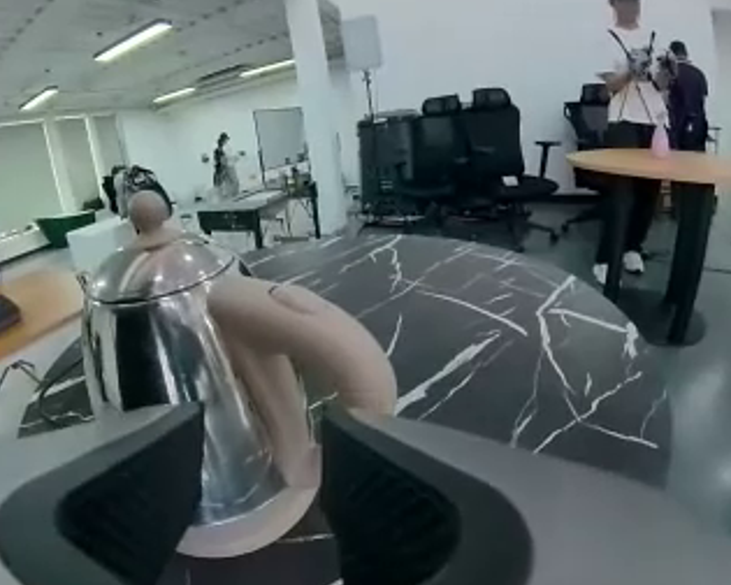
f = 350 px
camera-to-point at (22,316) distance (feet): 3.4
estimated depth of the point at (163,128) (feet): 17.9
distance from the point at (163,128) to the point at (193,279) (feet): 23.5
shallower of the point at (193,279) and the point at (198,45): point at (193,279)
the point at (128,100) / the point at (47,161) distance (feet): 6.6
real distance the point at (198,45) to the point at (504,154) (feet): 14.2
